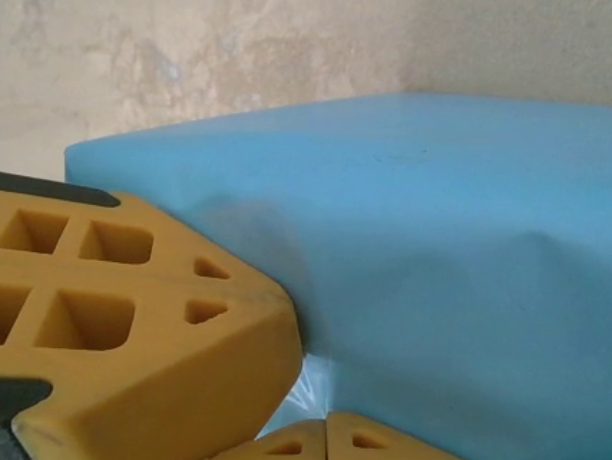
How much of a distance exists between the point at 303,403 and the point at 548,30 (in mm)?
161

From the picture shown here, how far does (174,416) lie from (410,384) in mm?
31

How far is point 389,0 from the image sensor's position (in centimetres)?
22.5

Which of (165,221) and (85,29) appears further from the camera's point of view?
(85,29)

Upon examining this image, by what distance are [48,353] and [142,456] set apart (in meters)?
0.016

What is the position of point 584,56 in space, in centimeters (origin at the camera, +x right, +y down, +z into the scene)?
(9.3, -5.8, 18.5)

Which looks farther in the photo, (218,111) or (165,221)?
(218,111)

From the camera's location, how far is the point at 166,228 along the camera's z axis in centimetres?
9.3

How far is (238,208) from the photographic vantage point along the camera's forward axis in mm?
89

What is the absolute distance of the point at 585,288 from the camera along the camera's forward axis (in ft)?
0.194

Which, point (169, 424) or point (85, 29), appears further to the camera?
point (85, 29)

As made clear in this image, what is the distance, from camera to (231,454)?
77mm

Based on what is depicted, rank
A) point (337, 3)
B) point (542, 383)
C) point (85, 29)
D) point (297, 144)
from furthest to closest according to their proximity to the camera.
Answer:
1. point (85, 29)
2. point (337, 3)
3. point (297, 144)
4. point (542, 383)

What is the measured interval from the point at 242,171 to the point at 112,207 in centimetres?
2.3

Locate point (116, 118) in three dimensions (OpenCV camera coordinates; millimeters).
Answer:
(-122, -72, 369)

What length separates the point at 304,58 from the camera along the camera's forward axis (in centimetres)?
25.9

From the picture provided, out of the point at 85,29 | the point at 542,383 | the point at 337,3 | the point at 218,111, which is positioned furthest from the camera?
the point at 85,29

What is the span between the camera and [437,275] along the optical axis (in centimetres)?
6.9

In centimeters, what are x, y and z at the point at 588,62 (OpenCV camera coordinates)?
(9.4, -5.6, 18.5)

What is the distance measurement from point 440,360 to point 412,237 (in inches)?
0.64

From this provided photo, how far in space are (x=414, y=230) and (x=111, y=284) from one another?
0.041m

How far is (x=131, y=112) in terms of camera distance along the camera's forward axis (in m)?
0.357

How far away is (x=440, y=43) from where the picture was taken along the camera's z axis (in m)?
0.216
